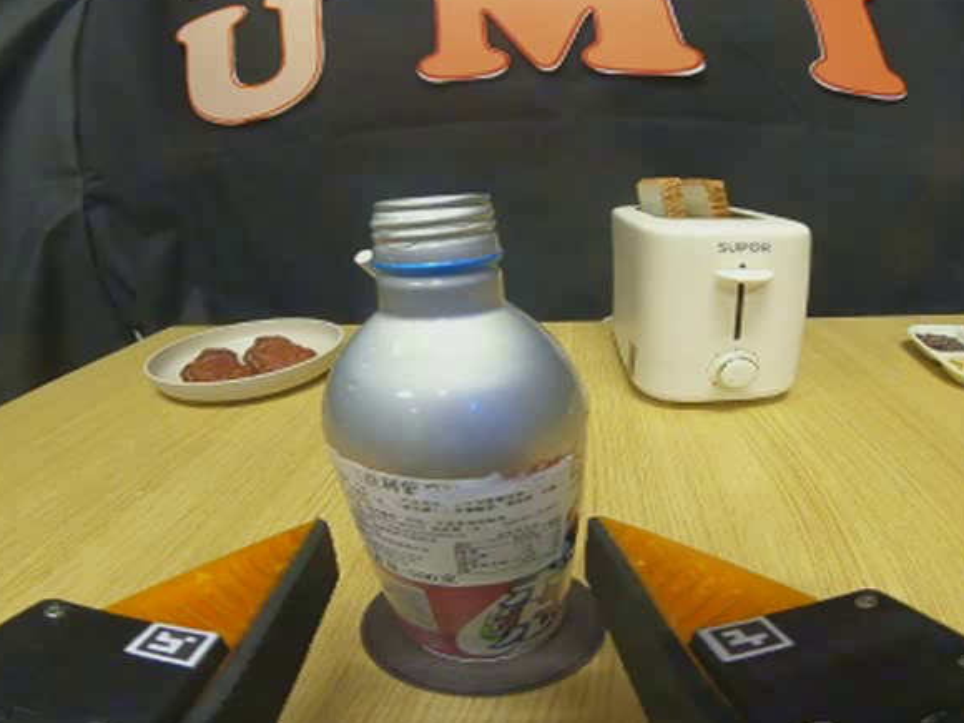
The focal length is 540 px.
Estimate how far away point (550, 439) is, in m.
0.124
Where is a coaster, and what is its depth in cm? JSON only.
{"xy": [482, 678], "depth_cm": 16.1}
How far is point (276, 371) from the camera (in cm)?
49.4
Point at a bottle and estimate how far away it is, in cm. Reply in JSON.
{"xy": [456, 437], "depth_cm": 11.8}
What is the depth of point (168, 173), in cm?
94.8
